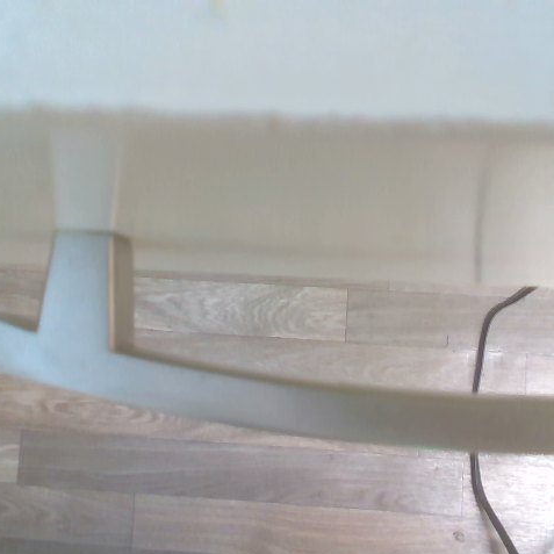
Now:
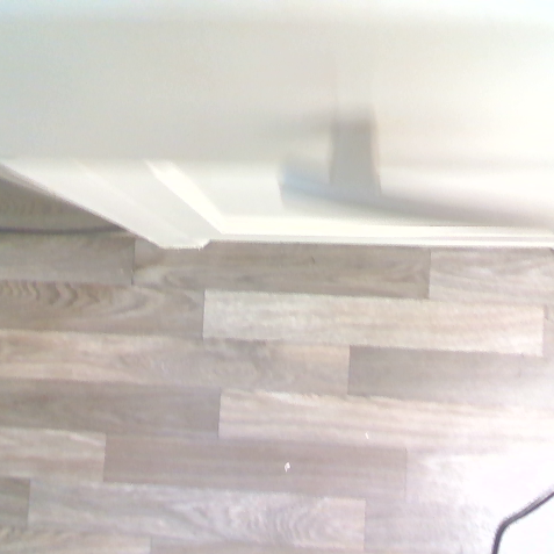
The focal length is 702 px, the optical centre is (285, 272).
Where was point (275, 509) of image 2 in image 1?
[252, 297]
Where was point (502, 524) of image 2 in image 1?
[489, 310]
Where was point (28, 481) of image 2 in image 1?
out of view
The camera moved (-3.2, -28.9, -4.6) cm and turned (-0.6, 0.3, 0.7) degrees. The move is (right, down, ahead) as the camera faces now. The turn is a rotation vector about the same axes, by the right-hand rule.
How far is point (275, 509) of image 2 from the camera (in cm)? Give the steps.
In image 1: (252, 297)
Lens distortion: small
With the camera's turn undone = (252, 297) rotated by (0.6, -0.3, -0.7) degrees = (249, 290)
Parallax in y = 290 − 509 = -219 px
Pixels from centre = 290 − 272 = 18 px
Depth = (focal length × move down − pixels from centre × move ahead) ÷ parallax = (702 × (-28.9) − 18 × (-4.6)) ÷ (-219) = (-20287.8 − (-82.8)) ÷ (-219) = -20205 ÷ (-219) = 92.3 cm
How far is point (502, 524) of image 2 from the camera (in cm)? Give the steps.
In image 1: (489, 310)
Lens distortion: small
With the camera's turn undone = (489, 310) rotated by (0.6, -0.3, -0.7) degrees = (485, 300)
Parallax in y = 300 − 524 = -224 px
Pixels from centre = 300 − 272 = 28 px
Depth = (focal length × move down − pixels from centre × move ahead) ÷ parallax = (702 × (-28.9) − 28 × (-4.6)) ÷ (-224) = (-20287.8 − (-128.8)) ÷ (-224) = -20159 ÷ (-224) = 90.0 cm
